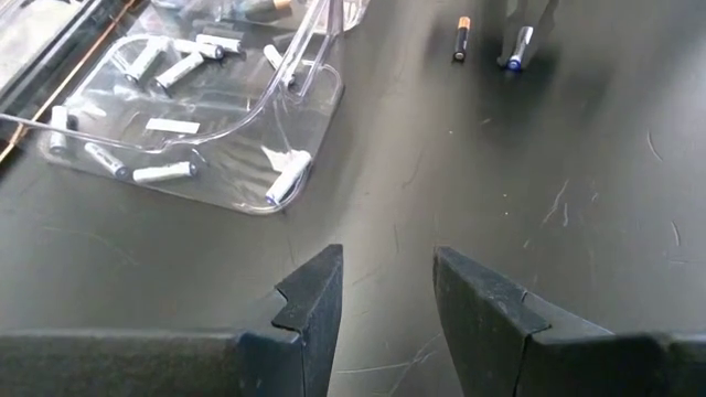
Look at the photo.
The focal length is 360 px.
Suppose the slim battery at (104, 158) and a cup placed at the exact middle of the image trade positions. Which way does the slim battery at (104, 158) travel, left or right? -> Right.
To move the black-and-copper battery at (464, 22) toward the middle of the image, do I slide it right or left? -> Left.
Would denying that the black-and-copper battery at (464, 22) is to the left of the slim battery at (104, 158) be a mistake? -> No.
Which is nearer to bumping into the bottom border of the picture: the slim battery at (104, 158) or the black-and-copper battery at (464, 22)? -> The slim battery.
